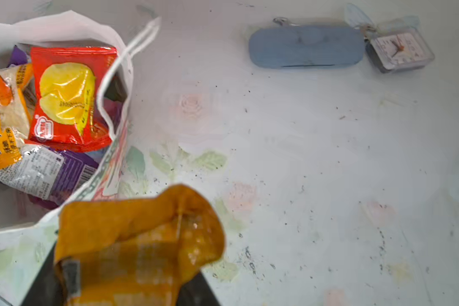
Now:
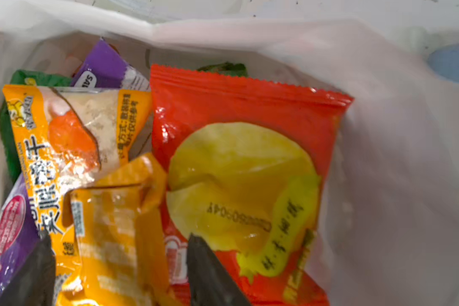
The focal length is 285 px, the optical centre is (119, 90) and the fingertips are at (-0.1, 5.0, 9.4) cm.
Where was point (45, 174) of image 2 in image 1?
out of view
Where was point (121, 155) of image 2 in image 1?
[21, 85]
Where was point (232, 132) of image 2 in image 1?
[62, 64]
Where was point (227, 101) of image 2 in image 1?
[61, 55]
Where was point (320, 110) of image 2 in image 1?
[102, 56]
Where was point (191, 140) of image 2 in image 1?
[45, 73]
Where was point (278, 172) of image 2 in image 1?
[80, 79]
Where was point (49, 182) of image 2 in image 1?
out of view
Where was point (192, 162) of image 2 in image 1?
[47, 83]
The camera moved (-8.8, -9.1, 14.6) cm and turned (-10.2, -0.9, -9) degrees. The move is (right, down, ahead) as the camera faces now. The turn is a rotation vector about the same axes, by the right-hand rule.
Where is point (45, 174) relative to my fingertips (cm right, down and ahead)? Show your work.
Same point in image 1: out of view, so can't triangulate
Depth: about 13.8 cm
Right of the camera: about -3.6 cm
Down from the camera: about 3.8 cm
From the fingertips = (right, down, depth) - fingertips = (-3.6, 3.8, 13.8) - (-0.1, 5.0, 9.4) = (-3.5, -1.2, 4.4) cm
Between the fingers? no
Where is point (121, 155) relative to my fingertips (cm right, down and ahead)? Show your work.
Same point in image 1: (21, 85)
Lens distortion: small
Without the rotation = (21, 85) rotated by (10.2, 0.9, 9) degrees = (30, 19)
Parallax in y = 19 - 155 = -136 px
Pixels from centre = 19 - 90 = -71 px
Depth = (focal length * move down - pixels from centre * move ahead) / parallax = (285 * (-9.1) - (-71) * 14.6) / (-136) = (-2593.5 - (-1036.6)) / (-136) = -1556.9 / (-136) = 11.4 cm
Right of the camera: about 0.1 cm
Down from the camera: about 2.4 cm
From the fingertips = (right, down, depth) - fingertips = (0.1, 2.4, 11.4) - (-0.1, 5.0, 9.4) = (0.2, -2.6, 2.0) cm
Between the fingers? no
